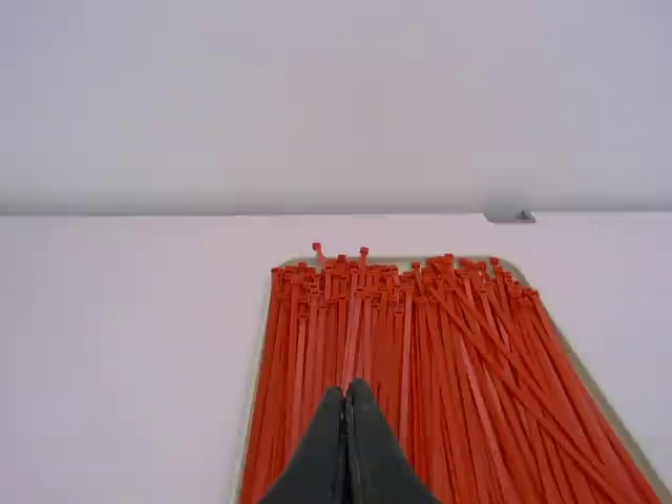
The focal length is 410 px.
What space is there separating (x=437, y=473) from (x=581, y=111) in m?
0.493

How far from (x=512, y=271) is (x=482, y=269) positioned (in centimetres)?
3.4

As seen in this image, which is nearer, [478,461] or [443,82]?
[478,461]

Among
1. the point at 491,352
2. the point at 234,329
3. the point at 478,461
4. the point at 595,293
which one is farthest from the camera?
the point at 595,293

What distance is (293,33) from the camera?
464 mm

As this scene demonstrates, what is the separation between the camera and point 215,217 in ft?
1.801

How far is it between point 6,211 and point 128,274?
0.280m

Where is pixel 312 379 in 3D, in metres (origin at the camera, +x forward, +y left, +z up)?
(0.315, 0.025, -0.095)

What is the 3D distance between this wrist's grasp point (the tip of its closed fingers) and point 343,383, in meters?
0.219

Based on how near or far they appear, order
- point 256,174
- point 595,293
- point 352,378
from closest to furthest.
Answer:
point 352,378
point 595,293
point 256,174

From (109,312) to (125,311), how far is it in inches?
0.57

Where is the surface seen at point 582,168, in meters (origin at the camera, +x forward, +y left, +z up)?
(0.573, -0.334, 0.123)

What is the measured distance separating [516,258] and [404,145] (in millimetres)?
203

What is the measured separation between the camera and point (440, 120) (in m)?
0.527

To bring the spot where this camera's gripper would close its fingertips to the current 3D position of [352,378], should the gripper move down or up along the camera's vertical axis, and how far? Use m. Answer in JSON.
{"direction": "down", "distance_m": 0.060}

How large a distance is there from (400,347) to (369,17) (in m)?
0.366

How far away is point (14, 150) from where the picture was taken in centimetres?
51.9

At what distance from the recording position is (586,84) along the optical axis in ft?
1.681

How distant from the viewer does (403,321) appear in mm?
364

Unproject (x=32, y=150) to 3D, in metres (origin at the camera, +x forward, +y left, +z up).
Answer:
(0.520, 0.401, 0.135)

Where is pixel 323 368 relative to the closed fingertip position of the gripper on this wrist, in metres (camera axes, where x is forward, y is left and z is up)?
(0.229, 0.017, -0.054)

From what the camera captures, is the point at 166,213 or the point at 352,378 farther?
the point at 166,213

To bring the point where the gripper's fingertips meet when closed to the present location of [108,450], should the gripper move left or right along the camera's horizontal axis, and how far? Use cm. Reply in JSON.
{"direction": "left", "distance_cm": 15.9}

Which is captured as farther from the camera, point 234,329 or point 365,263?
point 365,263

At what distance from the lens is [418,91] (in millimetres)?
506

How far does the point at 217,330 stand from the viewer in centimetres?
37.0

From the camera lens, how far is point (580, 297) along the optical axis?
0.419 m
